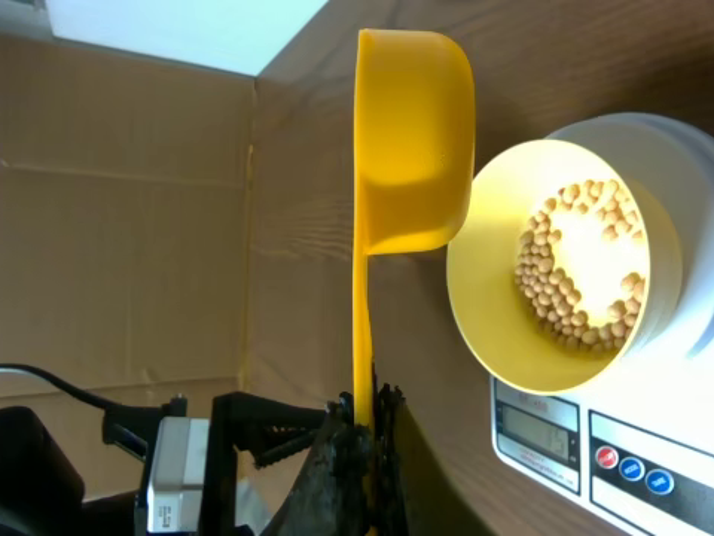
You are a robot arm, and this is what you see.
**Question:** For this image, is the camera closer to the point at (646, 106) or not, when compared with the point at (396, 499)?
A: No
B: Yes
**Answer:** A

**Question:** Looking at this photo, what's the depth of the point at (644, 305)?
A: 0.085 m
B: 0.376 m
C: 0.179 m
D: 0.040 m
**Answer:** C

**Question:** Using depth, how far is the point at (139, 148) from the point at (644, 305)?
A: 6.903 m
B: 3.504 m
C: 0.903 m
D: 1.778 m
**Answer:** C

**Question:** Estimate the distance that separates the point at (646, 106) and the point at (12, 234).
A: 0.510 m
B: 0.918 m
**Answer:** B

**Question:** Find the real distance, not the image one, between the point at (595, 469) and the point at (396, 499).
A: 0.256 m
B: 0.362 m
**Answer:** A

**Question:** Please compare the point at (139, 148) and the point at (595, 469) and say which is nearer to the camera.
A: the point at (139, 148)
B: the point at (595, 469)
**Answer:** B

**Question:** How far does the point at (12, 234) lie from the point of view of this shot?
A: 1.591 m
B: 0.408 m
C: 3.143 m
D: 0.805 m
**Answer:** D

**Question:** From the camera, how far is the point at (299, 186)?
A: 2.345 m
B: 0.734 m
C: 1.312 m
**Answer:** B

